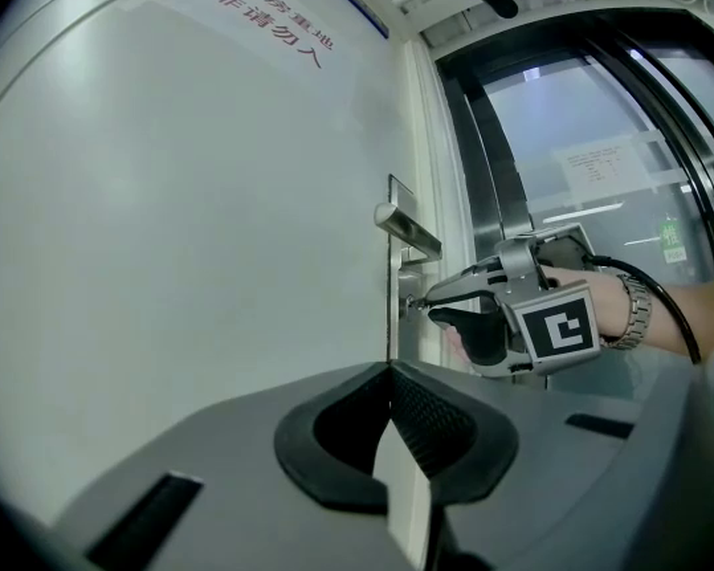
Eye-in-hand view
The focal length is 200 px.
Q: How much farther away does the lock at pixel [402, 285] sit than point [288, 245], in cm?
A: 9.4
Q: What is the true 3D distance from point [511, 233] to the lock at pixel [402, 285], in cm?
A: 54.0
Q: Give me the depth of point [351, 309]. I need it in cm.
A: 20.6
Q: Tell me the distance between the camera and point [511, 233]. I need it in cm.
A: 52.1
Q: If I'm looking through this camera, how far away is point [440, 156], in cm?
A: 35.2
Q: Need to know the nearer one: point [411, 292] or point [432, 139].
A: point [411, 292]
Q: Camera distance of point [327, 131], in cm?
A: 19.3
Q: Distance between point [351, 309] and point [411, 292] please
I need it in cm.
A: 10.1
